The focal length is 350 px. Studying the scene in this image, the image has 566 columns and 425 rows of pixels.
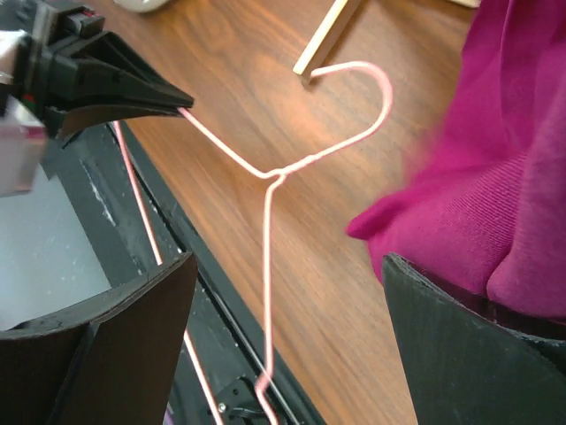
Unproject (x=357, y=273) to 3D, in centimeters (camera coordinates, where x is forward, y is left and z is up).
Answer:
(33.9, -6.6, -5.4)

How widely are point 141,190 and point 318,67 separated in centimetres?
27.0

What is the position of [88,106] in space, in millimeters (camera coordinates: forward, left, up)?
(222, 130, 72)

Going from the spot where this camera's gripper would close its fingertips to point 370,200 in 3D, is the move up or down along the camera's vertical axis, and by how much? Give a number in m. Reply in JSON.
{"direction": "up", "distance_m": 0.035}

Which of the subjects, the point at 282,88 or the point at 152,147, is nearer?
the point at 282,88

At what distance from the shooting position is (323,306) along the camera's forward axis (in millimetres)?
348

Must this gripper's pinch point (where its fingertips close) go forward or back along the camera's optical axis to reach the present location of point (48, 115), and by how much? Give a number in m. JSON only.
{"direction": "forward", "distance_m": 0.053}

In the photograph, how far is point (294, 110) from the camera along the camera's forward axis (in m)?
0.38

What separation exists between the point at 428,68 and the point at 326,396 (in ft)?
1.09

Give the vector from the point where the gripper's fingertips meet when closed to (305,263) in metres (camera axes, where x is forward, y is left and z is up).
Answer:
(0.211, -0.017, -0.029)

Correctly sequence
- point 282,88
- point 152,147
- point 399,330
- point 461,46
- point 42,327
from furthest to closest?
point 152,147 → point 282,88 → point 461,46 → point 399,330 → point 42,327

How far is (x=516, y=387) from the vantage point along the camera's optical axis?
0.06m

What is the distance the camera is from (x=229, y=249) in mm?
395

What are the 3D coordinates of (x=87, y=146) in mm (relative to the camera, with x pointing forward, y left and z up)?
(494, 290, 103)

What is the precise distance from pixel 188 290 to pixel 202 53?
1.283ft

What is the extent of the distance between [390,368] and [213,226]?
24.0cm

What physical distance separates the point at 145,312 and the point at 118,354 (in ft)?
0.05

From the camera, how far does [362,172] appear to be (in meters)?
0.35

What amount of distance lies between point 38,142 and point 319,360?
0.963ft

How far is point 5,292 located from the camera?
520 mm

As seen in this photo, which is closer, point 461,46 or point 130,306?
point 130,306

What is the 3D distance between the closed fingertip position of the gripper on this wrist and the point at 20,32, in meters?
0.18

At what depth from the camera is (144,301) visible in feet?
0.32

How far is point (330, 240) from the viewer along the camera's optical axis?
0.35 meters

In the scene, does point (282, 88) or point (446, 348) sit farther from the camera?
point (282, 88)

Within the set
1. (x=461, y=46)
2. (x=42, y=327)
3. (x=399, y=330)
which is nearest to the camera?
(x=42, y=327)

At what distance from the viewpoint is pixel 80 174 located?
1.614 feet
